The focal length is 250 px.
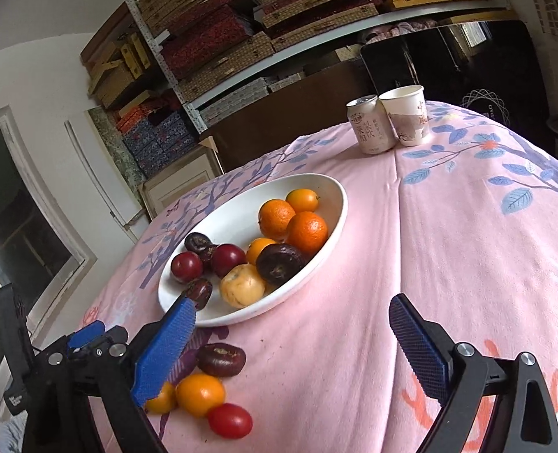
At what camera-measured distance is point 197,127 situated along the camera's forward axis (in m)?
1.285

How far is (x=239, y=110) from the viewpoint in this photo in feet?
3.893

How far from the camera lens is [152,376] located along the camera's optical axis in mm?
68

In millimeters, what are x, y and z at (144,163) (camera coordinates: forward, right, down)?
(1538, -937, -432)

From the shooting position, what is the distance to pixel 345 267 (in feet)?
0.733

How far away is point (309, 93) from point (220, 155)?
57.8cm

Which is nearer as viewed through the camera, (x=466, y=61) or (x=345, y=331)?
(x=345, y=331)

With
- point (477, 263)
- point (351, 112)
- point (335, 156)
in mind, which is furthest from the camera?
point (335, 156)

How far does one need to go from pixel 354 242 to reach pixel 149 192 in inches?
61.11

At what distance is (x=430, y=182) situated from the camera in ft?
0.804

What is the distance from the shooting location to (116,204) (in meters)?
1.372

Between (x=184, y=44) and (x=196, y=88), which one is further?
(x=196, y=88)

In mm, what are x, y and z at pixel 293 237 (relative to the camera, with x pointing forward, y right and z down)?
(231, 13, 10)

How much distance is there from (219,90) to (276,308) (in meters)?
1.240

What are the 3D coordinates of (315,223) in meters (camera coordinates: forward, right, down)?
(0.228, 0.033, -0.003)

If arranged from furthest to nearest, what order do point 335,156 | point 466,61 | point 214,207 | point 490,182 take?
point 466,61 > point 214,207 > point 335,156 > point 490,182

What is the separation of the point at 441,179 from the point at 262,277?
0.220 meters

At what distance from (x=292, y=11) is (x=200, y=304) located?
4.006 ft

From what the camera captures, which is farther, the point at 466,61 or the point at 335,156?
the point at 466,61

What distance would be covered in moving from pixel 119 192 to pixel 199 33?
1.072m

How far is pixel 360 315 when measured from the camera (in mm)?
174

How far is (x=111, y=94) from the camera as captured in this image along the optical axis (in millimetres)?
1234

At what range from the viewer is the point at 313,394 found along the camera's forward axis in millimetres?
140
